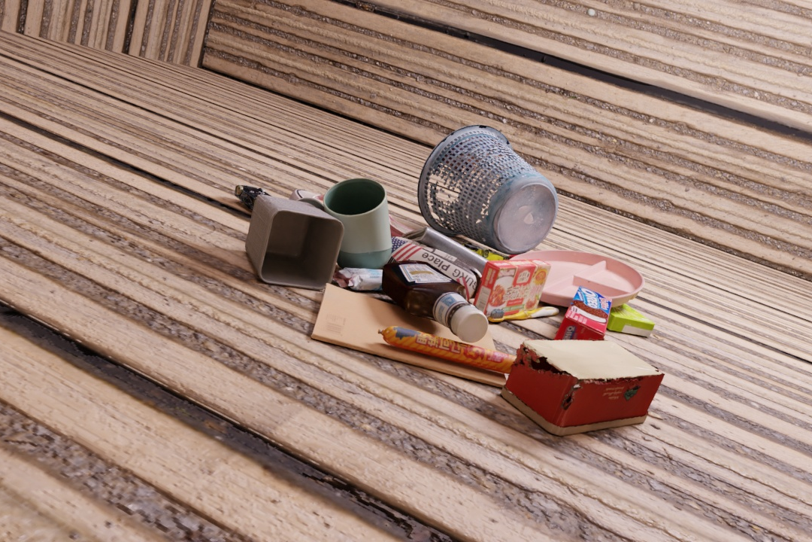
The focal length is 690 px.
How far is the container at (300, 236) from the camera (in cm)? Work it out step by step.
Opposite edges: (247, 234), (338, 254)
True size ≈ 11.5 cm
Apparent size = √((338 - 247)² + (254 - 234)²) = 93 px
Depth = focal length · true size / apparent size = 690 · 11.5 / 93 = 85.3 cm
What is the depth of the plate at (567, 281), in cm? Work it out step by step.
Opposite edges: (511, 259), (642, 285)
True size ≈ 22.4 cm
Apparent size = √((642 - 511)² + (285 - 259)²) = 134 px
Depth = focal length · true size / apparent size = 690 · 22.4 / 134 = 115.3 cm
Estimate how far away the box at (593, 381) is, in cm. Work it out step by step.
Opposite edges: (503, 386), (659, 386)
True size ≈ 16.2 cm
Apparent size = 659 - 503 = 156 px
Depth = focal length · true size / apparent size = 690 · 16.2 / 156 = 71.7 cm
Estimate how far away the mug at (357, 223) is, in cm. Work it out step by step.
Opposite edges: (356, 178), (357, 268)
True size ≈ 12.1 cm
Apparent size = √((357 - 356)² + (268 - 178)²) = 90 px
Depth = focal length · true size / apparent size = 690 · 12.1 / 90 = 92.8 cm
